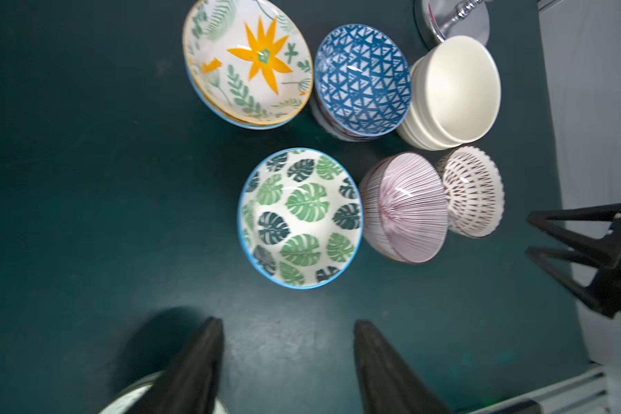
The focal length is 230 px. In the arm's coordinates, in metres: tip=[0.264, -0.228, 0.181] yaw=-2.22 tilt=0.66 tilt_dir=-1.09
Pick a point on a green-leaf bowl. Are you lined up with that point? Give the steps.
Green-leaf bowl: pixel (299, 217)
Spot straight below the gripper: (240, 268)
Gap right in the picture ≈ 0.064 m
Gap up in the picture ≈ 0.052 m
Picture right, in the arm's axes = (cos(yaw), sin(yaw)) = (cos(-2.22), sin(-2.22)) = (-0.605, -0.797)
Picture up, in the arm's axes = (-sin(yaw), cos(yaw)) = (0.797, -0.605)
Move = gap right × picture right + gap up × picture up = 0.064 × (-0.605, -0.797) + 0.052 × (0.797, -0.605) = (0.003, -0.082) m
Target = tip + move = (0.264, -0.228) + (0.003, -0.082) = (0.267, -0.310) m
Distance to move = √(0.003² + (-0.082)²) = 0.082 m
Lined up (within 0.02 m)? 0.082 ≥ 0.02, so no
